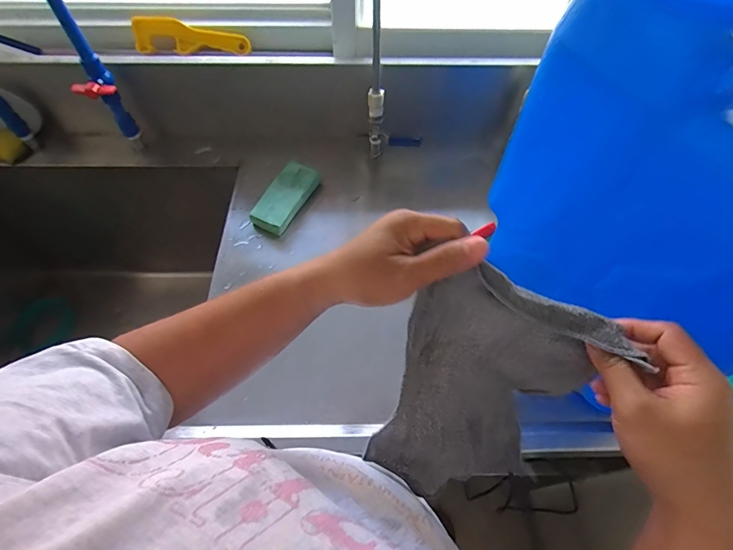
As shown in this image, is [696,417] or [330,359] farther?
[330,359]

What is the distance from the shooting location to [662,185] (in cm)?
33.2

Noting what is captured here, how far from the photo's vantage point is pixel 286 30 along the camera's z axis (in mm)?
738

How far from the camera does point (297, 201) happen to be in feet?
2.259

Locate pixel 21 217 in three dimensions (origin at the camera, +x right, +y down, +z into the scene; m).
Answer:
(-0.744, -0.124, 0.852)

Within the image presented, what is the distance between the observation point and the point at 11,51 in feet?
2.207

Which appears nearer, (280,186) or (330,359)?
(330,359)

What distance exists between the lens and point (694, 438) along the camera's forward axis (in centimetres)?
23.5

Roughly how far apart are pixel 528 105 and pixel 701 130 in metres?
0.158

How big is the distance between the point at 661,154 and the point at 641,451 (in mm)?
234

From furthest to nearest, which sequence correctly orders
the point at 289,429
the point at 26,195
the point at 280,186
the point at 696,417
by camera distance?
the point at 26,195
the point at 280,186
the point at 289,429
the point at 696,417

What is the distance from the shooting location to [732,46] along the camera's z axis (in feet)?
0.928

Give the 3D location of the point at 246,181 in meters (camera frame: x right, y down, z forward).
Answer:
(-0.230, -0.179, 0.755)

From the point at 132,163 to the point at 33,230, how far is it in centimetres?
33.0

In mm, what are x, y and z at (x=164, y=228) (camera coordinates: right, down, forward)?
(-521, -119, 1021)

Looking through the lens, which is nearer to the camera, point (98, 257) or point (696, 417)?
point (696, 417)

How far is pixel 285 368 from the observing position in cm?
54.5

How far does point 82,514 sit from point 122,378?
14.0 centimetres

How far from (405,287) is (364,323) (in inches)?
11.06

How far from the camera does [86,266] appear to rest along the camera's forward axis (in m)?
1.021

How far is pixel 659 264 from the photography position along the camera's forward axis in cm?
35.4

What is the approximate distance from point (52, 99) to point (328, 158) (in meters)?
0.536

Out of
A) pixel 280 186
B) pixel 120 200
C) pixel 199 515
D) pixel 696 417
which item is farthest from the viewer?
pixel 120 200
